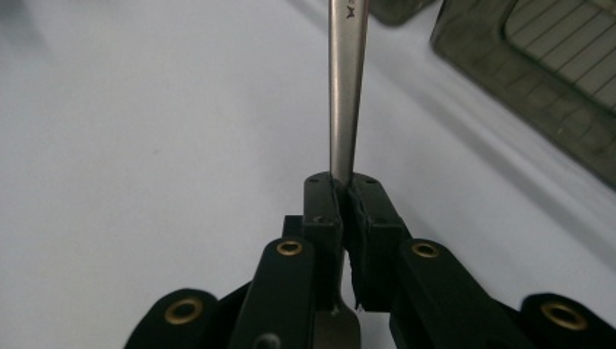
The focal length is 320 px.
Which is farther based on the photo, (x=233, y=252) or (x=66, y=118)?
(x=66, y=118)

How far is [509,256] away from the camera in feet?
0.438

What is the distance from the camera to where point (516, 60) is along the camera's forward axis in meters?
0.140

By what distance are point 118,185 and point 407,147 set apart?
0.503 feet

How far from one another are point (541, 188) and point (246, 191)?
13.9 cm

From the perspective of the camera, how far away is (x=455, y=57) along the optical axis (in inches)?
6.57

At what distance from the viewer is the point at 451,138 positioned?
6.22 inches

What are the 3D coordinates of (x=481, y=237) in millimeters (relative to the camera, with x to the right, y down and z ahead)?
(77, 27, 138)

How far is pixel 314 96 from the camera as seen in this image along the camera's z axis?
17.6 cm

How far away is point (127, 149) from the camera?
0.579 ft

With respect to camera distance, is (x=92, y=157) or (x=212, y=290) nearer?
(x=212, y=290)

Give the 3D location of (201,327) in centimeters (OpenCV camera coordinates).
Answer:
(-1.8, 2.5, 5.2)

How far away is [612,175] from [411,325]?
0.438 feet

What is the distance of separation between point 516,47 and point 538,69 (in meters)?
0.013

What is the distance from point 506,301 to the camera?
12.7 cm

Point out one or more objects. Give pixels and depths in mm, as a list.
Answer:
- metal utensil (346, 93): 86 mm

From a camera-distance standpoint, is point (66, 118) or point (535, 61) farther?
point (66, 118)

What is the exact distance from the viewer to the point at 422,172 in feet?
0.500
